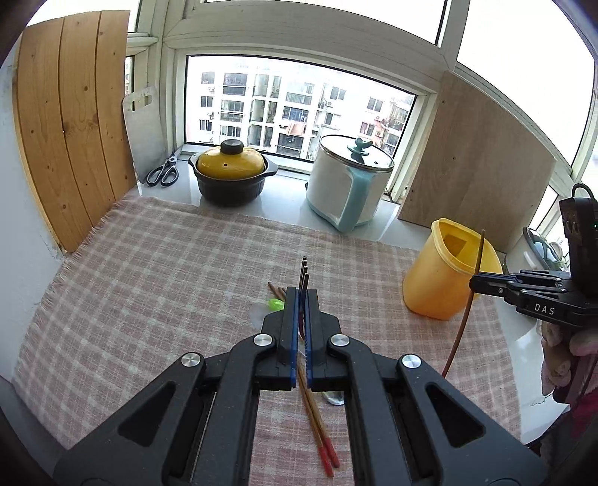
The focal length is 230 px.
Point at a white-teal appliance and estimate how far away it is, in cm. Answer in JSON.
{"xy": [351, 171], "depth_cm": 39.1}
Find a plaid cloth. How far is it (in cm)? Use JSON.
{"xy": [165, 280], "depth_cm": 31.3}
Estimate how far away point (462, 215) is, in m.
0.54
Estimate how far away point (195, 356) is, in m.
0.07
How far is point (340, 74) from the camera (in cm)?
47.2
